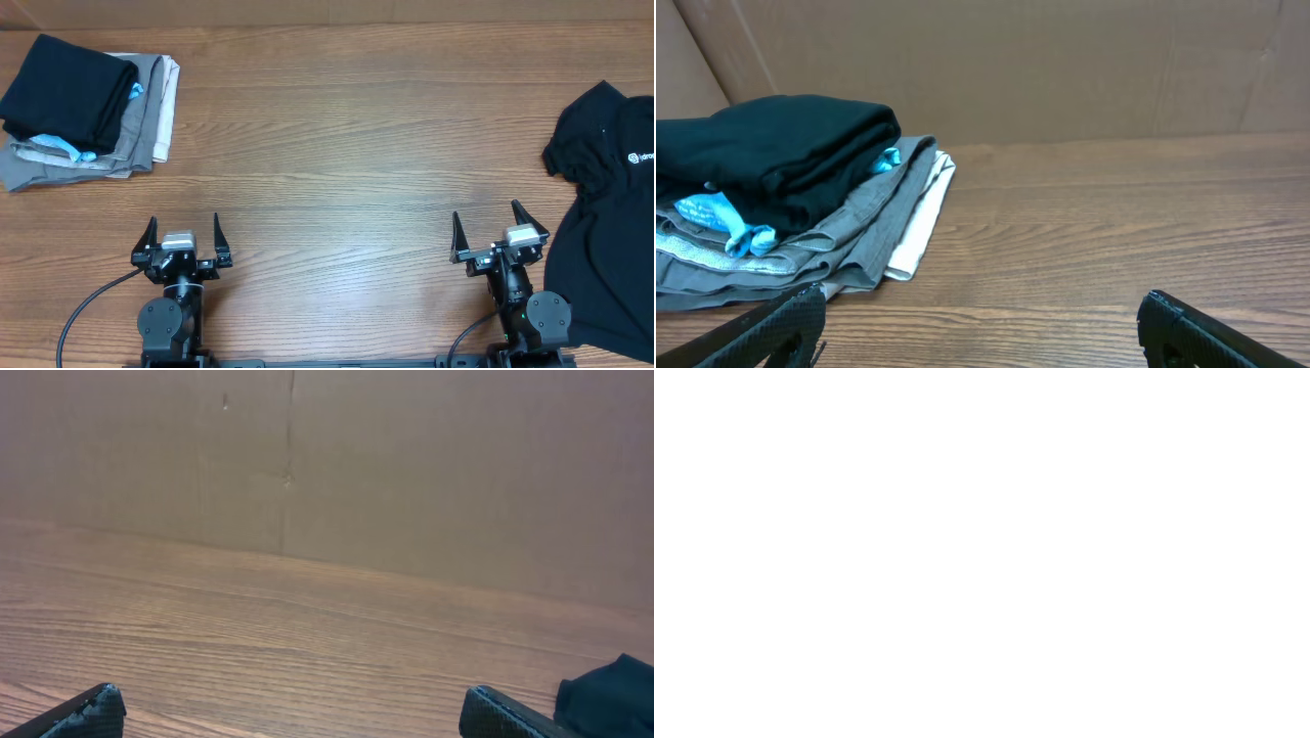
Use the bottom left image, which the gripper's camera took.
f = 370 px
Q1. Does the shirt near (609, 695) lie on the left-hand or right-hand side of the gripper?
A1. right

